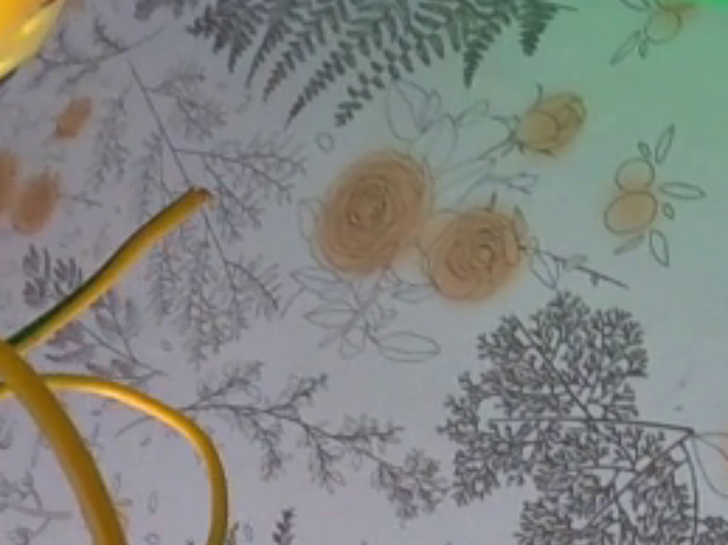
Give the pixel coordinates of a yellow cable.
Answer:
(80,476)

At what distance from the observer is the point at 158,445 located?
348mm

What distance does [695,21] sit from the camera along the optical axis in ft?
0.98

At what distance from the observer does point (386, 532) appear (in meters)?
0.29

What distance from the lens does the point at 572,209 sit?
29.7 centimetres

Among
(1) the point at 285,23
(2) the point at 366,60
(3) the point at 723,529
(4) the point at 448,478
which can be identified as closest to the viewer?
(3) the point at 723,529

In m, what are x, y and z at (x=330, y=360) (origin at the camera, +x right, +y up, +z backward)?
(-0.010, -0.026, -0.322)

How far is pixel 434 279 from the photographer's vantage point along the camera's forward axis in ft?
1.03

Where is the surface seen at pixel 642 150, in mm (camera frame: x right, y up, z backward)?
(67, 29, -293)

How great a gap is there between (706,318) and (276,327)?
5.02 inches

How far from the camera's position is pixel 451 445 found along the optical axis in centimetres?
28.8

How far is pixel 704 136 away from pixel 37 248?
0.847 ft

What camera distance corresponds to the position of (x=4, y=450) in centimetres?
39.4

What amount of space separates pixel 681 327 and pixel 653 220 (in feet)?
0.10

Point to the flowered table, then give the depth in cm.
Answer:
(726, 436), 25.1 cm

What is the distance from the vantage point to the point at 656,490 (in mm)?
254

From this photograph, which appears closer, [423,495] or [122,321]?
[423,495]

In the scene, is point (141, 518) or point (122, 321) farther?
point (122, 321)

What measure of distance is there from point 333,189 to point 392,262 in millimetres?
39
